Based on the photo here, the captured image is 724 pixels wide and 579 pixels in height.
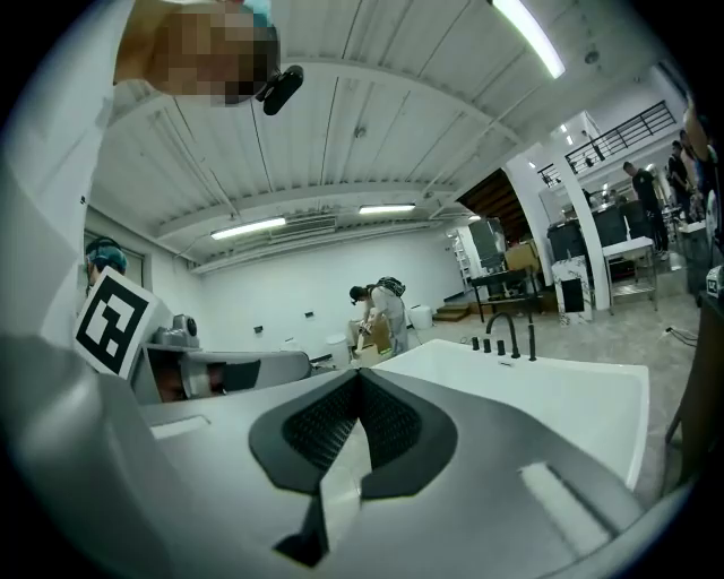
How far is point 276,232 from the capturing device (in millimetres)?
2732

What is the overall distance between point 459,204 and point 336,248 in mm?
3255

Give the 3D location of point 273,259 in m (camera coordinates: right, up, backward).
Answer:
(-1.912, 0.603, -3.414)

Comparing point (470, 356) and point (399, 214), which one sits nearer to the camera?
point (470, 356)

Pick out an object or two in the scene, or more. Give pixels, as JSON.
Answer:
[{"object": "bathtub", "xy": [543, 403]}]

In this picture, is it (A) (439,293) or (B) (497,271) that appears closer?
(B) (497,271)

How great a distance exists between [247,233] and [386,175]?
2693 millimetres

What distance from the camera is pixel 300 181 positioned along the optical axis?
202.7 cm

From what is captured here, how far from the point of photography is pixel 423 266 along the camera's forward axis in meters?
4.420

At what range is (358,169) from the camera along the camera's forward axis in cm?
210.4

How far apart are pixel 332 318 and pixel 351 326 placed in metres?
0.452

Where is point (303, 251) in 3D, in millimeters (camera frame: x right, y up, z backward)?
(-1280, 792, -3612)

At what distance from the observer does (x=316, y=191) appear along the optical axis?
2.181 metres

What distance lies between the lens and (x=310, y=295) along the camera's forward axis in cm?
355.2

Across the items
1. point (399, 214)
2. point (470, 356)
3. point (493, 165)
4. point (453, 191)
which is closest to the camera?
point (470, 356)

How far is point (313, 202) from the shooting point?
8.578ft

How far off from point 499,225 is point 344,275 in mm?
3569

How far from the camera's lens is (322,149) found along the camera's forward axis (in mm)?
1617
